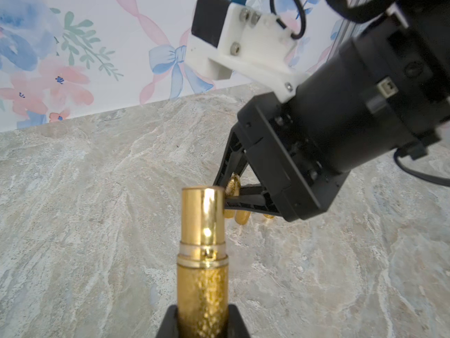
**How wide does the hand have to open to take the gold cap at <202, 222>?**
Roughly 1.5 cm.

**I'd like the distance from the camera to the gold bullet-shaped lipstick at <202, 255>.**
It's 7.8 cm away.

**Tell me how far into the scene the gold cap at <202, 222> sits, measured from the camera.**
The gold cap at <202, 222> sits about 7.9 cm away.

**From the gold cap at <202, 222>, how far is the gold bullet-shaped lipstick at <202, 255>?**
Looks like 1.0 cm.

